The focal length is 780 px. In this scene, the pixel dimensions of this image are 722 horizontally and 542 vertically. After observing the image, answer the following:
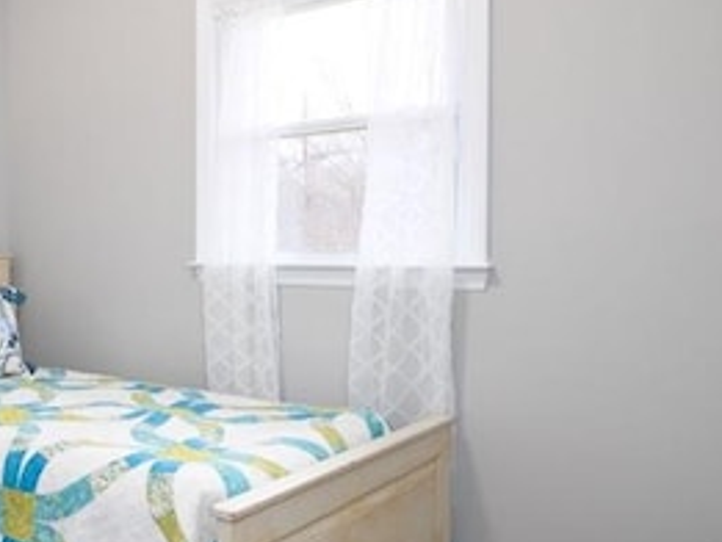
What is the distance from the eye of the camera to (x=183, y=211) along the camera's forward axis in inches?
119

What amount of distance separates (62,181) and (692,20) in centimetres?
243

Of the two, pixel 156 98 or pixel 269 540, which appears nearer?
pixel 269 540

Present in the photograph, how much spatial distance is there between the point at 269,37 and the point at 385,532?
5.68 ft

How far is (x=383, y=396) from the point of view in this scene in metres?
2.60

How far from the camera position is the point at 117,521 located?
64.6 inches

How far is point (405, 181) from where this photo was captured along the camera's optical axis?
2555 mm

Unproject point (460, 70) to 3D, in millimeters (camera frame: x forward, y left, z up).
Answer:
(2549, -271, 615)

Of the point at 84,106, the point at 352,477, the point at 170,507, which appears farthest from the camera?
the point at 84,106

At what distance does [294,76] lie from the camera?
2.84 meters

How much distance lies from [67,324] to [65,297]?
0.13m

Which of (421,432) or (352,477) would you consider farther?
(421,432)

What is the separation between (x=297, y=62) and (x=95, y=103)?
100 centimetres

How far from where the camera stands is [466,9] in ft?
8.28

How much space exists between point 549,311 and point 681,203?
0.43 metres

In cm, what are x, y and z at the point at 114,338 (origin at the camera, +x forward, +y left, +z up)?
(321, 106, -29)

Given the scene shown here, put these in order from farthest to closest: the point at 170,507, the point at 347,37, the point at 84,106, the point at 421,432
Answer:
the point at 84,106 > the point at 347,37 > the point at 421,432 > the point at 170,507

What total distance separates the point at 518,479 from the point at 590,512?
0.64 ft

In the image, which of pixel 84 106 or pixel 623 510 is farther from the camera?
pixel 84 106

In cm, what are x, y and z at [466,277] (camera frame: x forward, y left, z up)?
(253, -28, -2)

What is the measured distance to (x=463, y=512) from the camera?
2.56 metres

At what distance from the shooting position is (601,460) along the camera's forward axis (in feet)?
7.87

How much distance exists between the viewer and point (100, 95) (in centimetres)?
322
